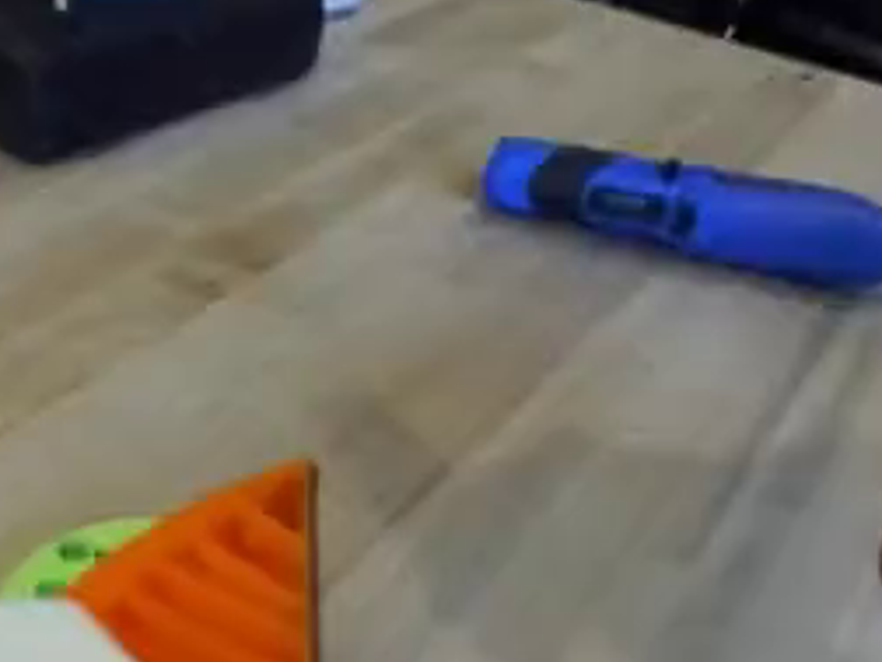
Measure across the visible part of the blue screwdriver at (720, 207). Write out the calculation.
Actual size ≈ 4.3 cm
Endpoints: (710, 261), (727, 171)
Apparent size = sqrt((727 - 710)^2 + (261 - 171)^2) = 92 px
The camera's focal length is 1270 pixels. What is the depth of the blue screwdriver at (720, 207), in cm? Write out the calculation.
Depth = focal length * actual size / apparent size = 1270 * 4.3 / 92 = 59.4 cm
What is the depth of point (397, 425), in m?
0.494
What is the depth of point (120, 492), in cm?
44.5
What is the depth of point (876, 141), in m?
0.791
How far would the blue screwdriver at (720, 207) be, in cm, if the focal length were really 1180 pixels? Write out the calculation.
Depth = focal length * actual size / apparent size = 1180 * 4.3 / 92 = 55.2 cm
